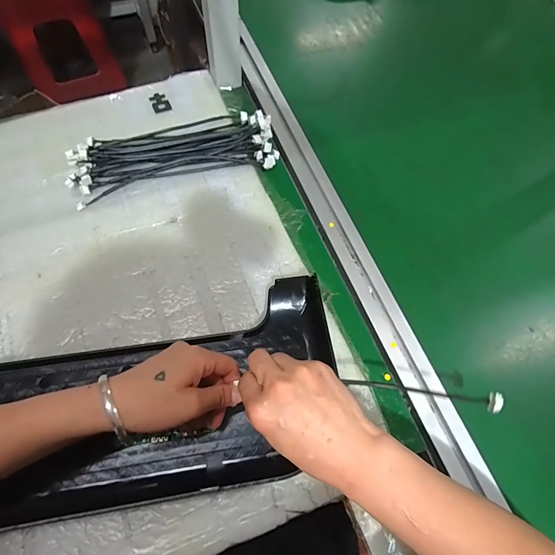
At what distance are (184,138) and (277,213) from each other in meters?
0.171

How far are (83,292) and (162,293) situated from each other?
88 millimetres

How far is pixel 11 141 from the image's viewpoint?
0.465 meters

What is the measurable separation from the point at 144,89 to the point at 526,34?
2.472ft

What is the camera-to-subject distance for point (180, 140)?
1.563 ft

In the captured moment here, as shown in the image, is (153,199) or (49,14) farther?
(49,14)

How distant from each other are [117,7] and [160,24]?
1.222 feet

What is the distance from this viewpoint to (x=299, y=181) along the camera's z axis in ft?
1.574

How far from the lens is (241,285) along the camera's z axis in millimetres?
403

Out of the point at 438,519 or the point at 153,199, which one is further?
the point at 153,199

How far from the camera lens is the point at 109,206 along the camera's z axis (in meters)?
0.437

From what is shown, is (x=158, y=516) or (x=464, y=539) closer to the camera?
(x=464, y=539)

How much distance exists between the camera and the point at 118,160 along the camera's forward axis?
452mm

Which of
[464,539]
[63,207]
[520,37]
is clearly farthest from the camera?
[520,37]

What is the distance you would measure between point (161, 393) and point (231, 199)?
26.9 cm

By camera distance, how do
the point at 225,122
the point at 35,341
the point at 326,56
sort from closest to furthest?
the point at 35,341, the point at 225,122, the point at 326,56

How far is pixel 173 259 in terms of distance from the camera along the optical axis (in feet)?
1.343

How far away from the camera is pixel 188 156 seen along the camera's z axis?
0.467 metres

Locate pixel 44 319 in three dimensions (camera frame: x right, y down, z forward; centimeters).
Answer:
(-25.1, 4.6, 37.1)

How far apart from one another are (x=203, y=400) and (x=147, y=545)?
0.143m

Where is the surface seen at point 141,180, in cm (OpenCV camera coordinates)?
(-17.7, -12.6, 45.3)

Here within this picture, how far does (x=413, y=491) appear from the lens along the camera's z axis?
0.229m

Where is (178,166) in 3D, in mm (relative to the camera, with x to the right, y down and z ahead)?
(-131, -147, 463)
